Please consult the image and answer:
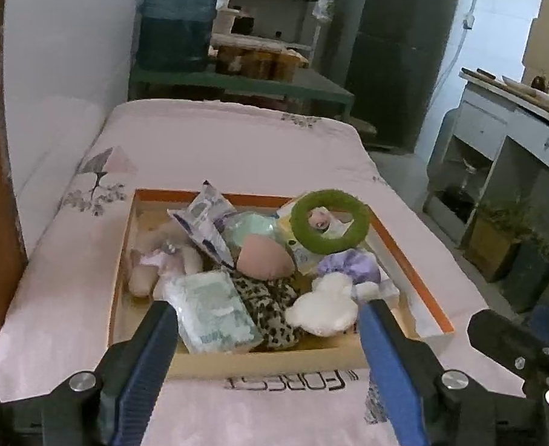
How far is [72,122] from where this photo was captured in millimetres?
471

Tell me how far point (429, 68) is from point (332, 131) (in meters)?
1.966

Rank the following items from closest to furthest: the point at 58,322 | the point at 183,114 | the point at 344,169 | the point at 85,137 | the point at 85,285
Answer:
the point at 58,322, the point at 85,285, the point at 85,137, the point at 344,169, the point at 183,114

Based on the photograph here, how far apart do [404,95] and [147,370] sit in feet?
8.610

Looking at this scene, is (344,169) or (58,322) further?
(344,169)

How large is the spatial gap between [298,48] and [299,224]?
2.179m

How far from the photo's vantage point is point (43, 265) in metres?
0.315

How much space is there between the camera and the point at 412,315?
36.4 cm

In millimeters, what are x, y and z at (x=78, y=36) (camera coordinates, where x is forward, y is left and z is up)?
(428, 279, 263)

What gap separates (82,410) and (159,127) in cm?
65.5

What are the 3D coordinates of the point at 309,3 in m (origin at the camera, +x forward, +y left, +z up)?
(2.170, -0.238, 1.460)

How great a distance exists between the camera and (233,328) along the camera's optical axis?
274mm

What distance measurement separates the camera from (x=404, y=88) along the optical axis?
232.9 cm

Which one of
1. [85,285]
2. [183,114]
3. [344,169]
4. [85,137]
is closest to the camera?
[85,285]

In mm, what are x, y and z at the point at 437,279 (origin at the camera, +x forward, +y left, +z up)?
(432, -204, -72)

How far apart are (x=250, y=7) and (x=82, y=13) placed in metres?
2.059

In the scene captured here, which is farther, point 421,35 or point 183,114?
point 421,35

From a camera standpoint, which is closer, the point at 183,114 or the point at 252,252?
the point at 252,252

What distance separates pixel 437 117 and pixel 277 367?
2559 mm

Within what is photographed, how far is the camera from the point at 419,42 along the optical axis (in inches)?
84.79

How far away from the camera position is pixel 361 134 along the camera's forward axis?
1.943 m

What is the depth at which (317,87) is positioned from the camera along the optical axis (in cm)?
130.6

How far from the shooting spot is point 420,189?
2.086 meters
